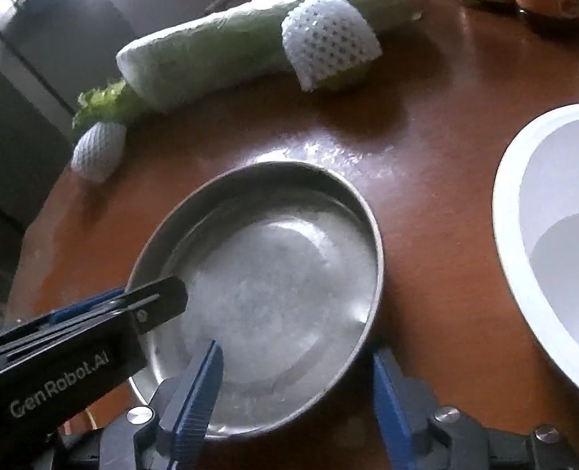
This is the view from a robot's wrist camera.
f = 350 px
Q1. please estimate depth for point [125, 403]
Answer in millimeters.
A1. 163mm

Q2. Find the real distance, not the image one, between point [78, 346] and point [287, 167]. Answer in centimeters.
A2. 12.0cm

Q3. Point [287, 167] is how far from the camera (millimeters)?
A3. 165mm

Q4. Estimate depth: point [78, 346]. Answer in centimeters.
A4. 7.9cm

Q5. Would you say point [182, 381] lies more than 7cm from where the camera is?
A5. yes

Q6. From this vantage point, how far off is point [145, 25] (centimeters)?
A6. 104.5cm

